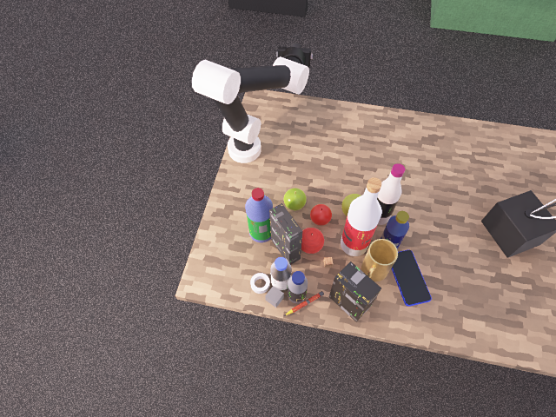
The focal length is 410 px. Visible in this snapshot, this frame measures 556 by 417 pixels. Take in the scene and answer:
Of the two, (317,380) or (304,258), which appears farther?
(317,380)

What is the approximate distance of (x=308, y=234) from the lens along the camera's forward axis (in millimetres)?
1087

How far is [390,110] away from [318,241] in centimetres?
58.6

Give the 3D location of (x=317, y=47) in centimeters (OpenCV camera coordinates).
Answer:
(23.7, -96.8, 247.6)

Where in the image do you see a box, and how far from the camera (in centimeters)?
[354, 291], 92.8 centimeters

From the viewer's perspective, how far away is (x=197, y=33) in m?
2.56

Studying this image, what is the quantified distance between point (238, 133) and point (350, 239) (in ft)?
1.44

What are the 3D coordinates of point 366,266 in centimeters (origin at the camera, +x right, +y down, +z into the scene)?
(22.6, 14.8, 105.5)

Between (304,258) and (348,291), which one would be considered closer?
(348,291)

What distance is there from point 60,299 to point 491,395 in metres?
1.72

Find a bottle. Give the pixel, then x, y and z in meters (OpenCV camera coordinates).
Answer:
(259, 215), at (-0.046, 0.018, 1.023)

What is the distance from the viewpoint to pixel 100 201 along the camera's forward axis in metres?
1.95

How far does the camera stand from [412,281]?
3.535 feet

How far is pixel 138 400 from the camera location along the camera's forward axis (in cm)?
151.1

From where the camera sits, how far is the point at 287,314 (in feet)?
3.41

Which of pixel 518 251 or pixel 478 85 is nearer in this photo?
pixel 518 251

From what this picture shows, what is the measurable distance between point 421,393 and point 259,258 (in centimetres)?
88.1

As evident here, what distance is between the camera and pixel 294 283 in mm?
966

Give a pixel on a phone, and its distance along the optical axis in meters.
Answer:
(410, 279), 1.081 meters

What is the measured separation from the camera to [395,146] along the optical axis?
4.311 ft
